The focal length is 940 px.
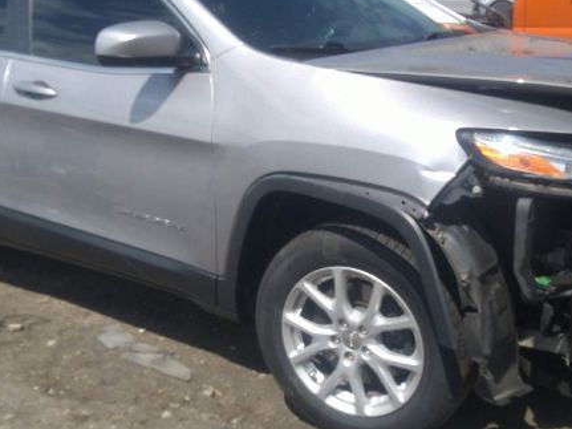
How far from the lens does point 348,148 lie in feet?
10.1

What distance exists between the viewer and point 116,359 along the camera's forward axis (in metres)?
4.14

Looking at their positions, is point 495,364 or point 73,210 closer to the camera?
point 495,364

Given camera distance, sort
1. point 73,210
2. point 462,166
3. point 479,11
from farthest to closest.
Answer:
point 479,11 → point 73,210 → point 462,166

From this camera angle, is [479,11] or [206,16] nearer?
[206,16]

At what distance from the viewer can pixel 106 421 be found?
3.61 m

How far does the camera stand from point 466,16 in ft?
16.8

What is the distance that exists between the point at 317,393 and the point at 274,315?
32 cm

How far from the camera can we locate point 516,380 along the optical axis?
297 cm

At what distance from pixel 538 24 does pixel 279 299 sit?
197 inches

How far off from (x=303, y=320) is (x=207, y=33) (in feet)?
3.70

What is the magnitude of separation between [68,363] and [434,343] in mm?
1800

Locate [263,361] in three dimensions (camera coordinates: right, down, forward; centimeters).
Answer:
(-10, 64, 409)

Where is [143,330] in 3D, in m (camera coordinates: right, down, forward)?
(-0.66, 0.54, 4.44)

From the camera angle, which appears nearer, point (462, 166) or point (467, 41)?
point (462, 166)

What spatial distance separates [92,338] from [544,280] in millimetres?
2246

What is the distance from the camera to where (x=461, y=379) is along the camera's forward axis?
3047mm

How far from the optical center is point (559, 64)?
3327 millimetres

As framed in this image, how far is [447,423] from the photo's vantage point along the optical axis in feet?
11.4

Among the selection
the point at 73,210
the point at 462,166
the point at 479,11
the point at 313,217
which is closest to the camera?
the point at 462,166

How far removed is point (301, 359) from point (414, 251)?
0.71m

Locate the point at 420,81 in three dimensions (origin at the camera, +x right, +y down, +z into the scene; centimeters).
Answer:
(45, -44, 312)

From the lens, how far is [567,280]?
9.62 ft
